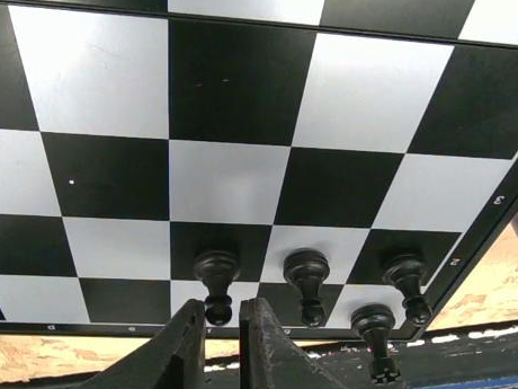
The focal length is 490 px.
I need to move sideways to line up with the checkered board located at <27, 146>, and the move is 2.0in to the left.
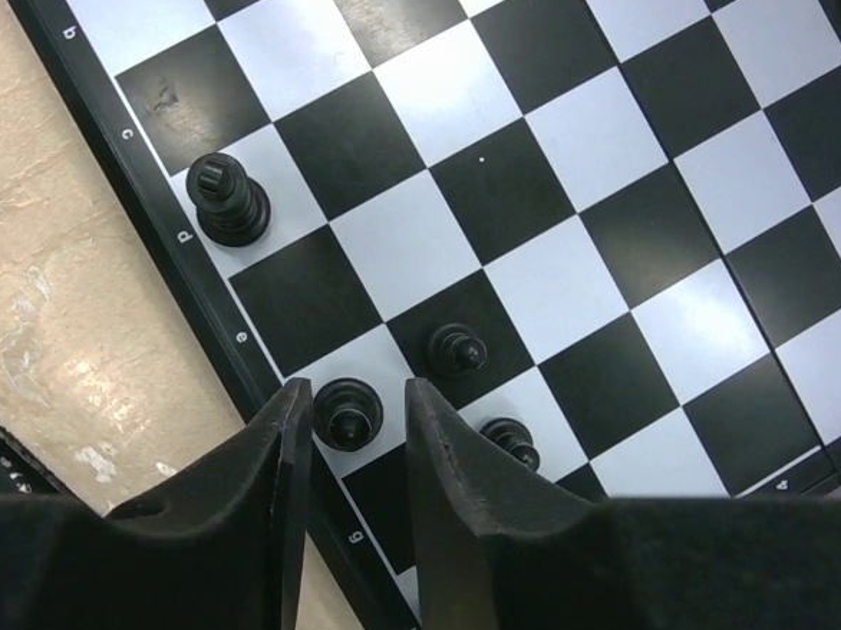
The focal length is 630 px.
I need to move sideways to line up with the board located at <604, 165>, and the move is 2.8in to the right.
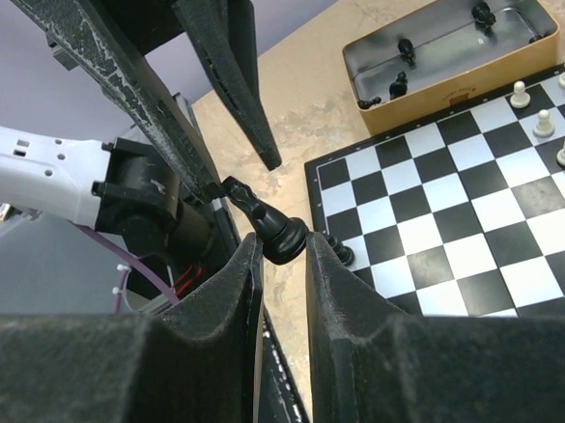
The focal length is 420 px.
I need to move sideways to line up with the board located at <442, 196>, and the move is 5.3in to the right.
